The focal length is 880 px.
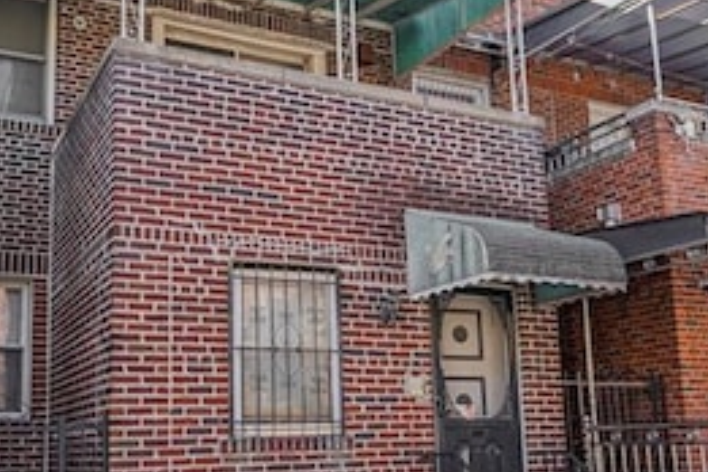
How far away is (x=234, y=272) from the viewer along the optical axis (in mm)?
7195

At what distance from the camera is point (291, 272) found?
24.5ft

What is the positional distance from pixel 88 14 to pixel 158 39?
2.66 ft

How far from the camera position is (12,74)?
936cm

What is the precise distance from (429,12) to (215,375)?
5.80m

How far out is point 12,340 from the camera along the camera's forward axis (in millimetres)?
8520

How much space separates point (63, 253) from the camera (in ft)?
27.3

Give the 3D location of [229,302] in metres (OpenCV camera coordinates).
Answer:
(-1.02, 0.54, 7.06)

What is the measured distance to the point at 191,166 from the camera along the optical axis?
282 inches

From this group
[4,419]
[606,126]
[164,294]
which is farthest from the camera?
[606,126]

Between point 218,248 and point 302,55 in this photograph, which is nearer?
point 218,248

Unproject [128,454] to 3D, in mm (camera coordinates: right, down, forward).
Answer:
(-1675, 1616, 6344)

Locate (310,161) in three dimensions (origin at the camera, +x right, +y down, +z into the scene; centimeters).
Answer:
(-40, -65, 773)

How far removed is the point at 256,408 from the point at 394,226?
210 centimetres

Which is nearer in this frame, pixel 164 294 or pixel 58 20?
pixel 164 294

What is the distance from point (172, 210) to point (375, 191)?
1.92m

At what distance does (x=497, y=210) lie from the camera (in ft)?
28.3

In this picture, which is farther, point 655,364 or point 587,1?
point 587,1

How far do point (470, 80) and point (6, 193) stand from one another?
21.5ft

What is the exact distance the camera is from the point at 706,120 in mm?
10357

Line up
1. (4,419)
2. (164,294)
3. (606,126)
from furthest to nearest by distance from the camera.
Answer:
(606,126) > (4,419) > (164,294)

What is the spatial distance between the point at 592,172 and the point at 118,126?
6.06m

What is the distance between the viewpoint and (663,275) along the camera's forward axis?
31.3 ft
